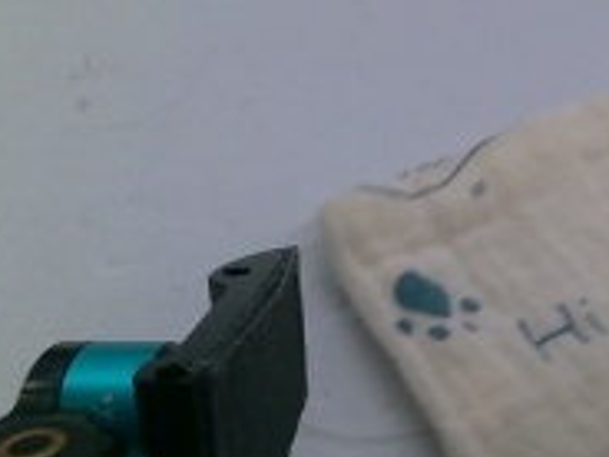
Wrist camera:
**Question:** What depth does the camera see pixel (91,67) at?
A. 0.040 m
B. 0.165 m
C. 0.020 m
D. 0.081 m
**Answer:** B

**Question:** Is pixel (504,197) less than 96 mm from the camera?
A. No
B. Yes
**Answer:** A

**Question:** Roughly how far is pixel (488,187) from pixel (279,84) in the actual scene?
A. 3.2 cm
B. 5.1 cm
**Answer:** B

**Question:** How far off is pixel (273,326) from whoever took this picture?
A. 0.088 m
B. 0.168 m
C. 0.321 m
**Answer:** A

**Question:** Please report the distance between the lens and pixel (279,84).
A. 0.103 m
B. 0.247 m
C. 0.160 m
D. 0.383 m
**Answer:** C

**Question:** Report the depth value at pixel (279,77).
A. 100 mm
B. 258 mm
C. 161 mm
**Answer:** C

